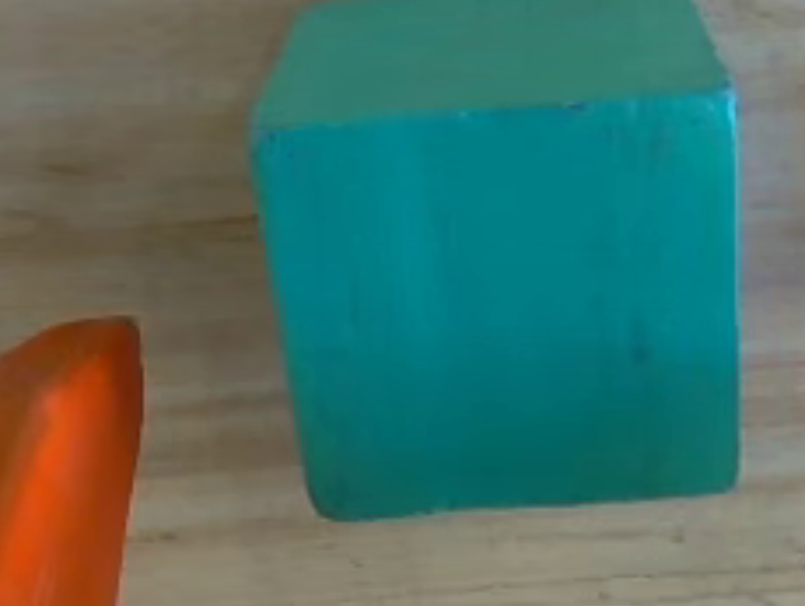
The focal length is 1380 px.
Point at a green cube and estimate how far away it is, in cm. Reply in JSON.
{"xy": [488, 162], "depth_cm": 11.4}
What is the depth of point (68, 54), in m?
0.15
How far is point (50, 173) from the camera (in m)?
0.16
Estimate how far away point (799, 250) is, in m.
0.16
